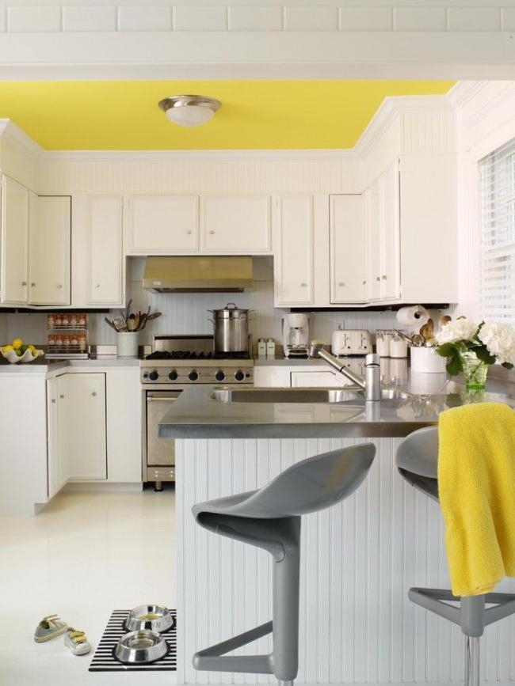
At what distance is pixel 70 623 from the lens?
2.74 meters

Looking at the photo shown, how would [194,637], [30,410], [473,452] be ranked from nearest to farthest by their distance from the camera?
[473,452] → [194,637] → [30,410]

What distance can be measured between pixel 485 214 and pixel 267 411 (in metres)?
2.20

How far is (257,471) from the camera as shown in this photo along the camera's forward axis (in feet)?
7.04

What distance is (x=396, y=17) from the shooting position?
2.19 m

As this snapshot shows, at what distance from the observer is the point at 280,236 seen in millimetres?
5105

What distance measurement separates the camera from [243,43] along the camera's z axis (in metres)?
2.18

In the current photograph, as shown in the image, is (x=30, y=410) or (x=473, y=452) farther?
(x=30, y=410)

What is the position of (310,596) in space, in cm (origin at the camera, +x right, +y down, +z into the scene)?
(17, 83, 217)

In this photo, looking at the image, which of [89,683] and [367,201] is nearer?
[89,683]

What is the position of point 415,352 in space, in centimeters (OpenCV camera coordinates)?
(87, 5, 368)

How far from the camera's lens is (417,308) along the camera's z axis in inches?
171

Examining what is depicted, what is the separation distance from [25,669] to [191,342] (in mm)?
3246

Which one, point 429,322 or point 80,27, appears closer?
point 80,27

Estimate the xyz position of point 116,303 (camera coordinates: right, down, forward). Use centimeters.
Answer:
(-108, -30, 510)

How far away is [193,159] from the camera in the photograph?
5.07 metres

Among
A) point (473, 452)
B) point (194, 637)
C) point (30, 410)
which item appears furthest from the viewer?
point (30, 410)

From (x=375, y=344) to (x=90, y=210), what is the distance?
96.3 inches

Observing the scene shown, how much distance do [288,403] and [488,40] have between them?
1376 millimetres

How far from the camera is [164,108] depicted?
12.9 feet

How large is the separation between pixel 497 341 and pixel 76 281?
357 cm

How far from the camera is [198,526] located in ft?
7.03

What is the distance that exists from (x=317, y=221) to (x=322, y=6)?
2.94 m
